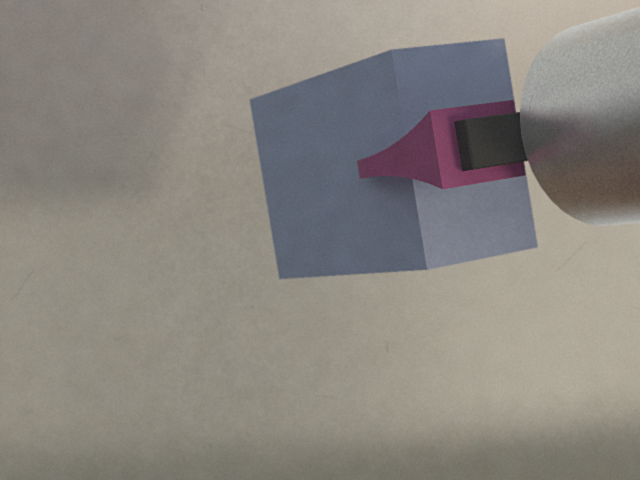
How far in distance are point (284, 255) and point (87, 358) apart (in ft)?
0.873

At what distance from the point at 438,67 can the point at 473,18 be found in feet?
0.675

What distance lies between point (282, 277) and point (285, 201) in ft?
0.113

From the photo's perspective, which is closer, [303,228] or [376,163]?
[376,163]

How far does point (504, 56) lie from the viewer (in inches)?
18.38

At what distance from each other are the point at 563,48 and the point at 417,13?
27.2cm

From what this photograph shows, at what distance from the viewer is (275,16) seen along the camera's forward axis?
24.94 inches

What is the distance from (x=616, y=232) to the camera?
755 millimetres

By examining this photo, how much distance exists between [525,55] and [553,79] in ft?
0.983

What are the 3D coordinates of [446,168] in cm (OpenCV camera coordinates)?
(3.7, -2.1, 37.8)

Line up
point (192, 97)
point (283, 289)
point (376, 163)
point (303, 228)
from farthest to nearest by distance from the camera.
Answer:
point (283, 289), point (192, 97), point (303, 228), point (376, 163)

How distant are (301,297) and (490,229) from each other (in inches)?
12.09

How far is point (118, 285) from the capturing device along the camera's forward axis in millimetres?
732

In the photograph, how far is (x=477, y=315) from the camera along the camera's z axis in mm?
784

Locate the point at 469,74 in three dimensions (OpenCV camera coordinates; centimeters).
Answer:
(5.3, -5.9, 45.9)

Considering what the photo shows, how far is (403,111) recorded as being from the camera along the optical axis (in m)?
0.445

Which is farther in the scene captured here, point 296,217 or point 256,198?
point 256,198

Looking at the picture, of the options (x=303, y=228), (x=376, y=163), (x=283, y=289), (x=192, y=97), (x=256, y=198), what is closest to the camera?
(x=376, y=163)

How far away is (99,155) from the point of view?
26.49 inches

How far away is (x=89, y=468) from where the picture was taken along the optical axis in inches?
32.57

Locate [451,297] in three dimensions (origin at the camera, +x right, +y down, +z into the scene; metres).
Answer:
(0.079, 0.034, 0.771)

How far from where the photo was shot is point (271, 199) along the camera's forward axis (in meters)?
0.540

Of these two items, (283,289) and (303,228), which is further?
(283,289)
